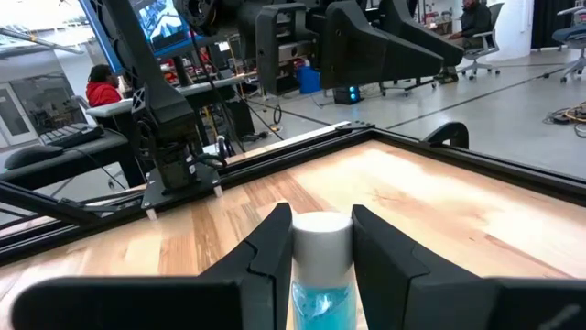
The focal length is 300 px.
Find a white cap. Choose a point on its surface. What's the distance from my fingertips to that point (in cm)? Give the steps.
Where the fingertips would meet: at (322, 216), depth ~ 10.9 cm
White cap: at (322, 228), depth ~ 9.7 cm
Ahead = object depth - fingertip depth = 9.7 - 10.9 = -1.2 cm
Right of the fingertips ~ -0.1 cm
Down from the fingertips ~ 0.2 cm
Total distance = sqrt(ahead**2 + right**2 + down**2) = sqrt((-1.2)**2 + (-0.1)**2 + 0.2**2) = 1.2 cm
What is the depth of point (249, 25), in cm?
28.3
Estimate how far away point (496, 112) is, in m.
3.114
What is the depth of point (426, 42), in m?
0.220
